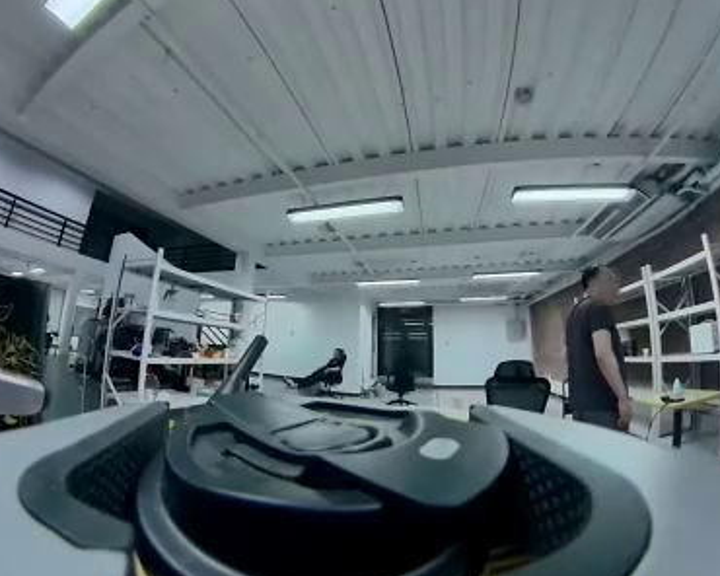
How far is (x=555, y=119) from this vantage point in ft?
5.871

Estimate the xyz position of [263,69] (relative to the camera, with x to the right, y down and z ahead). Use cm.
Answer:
(-54.6, -131.7, 142.0)

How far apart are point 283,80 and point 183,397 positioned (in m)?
2.812

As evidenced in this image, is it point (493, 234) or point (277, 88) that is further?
point (493, 234)

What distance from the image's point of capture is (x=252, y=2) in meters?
0.993

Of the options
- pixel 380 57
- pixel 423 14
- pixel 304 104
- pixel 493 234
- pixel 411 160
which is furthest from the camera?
pixel 493 234

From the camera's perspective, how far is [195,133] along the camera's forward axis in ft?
6.271

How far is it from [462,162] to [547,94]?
791 millimetres

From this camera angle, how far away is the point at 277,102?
1702mm

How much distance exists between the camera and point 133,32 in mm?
971

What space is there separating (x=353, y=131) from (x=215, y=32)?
117.8 centimetres

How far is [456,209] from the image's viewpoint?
3.252m

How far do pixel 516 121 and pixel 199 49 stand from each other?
7.114ft

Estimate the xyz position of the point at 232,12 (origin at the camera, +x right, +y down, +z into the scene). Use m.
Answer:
(-0.600, -1.392, 1.026)

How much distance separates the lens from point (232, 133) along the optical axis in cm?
195.6

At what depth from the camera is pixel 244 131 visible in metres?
1.925

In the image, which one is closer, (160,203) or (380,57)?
(380,57)

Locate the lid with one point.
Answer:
(324, 508)
